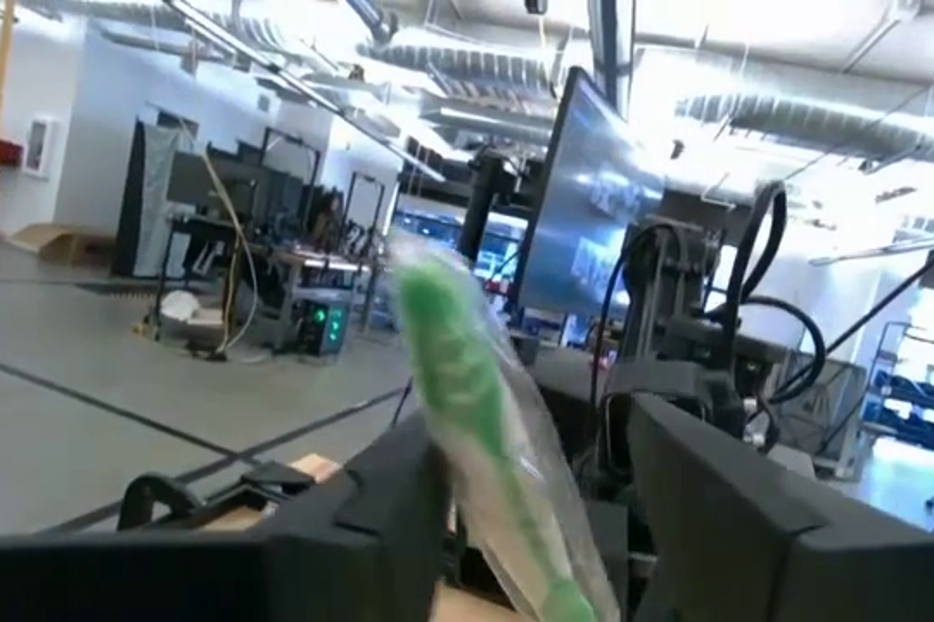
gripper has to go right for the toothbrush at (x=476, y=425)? no
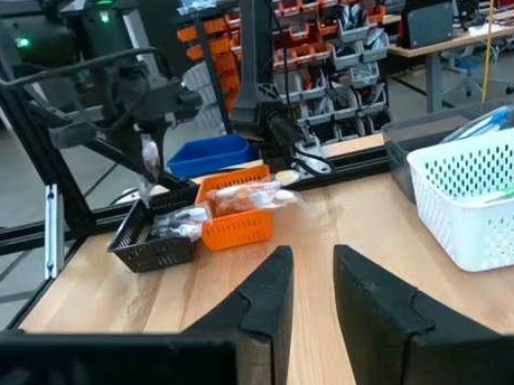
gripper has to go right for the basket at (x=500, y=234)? yes
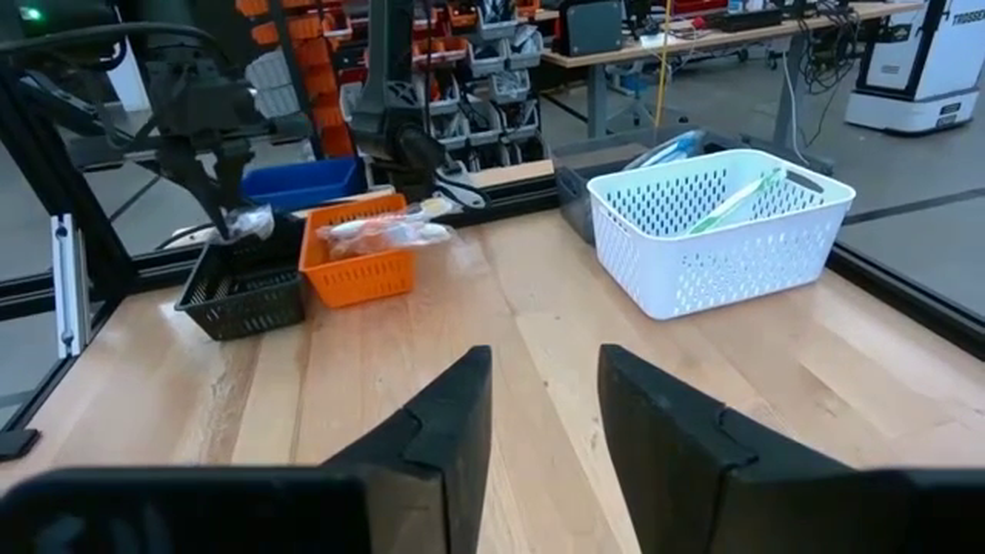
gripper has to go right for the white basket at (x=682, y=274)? yes
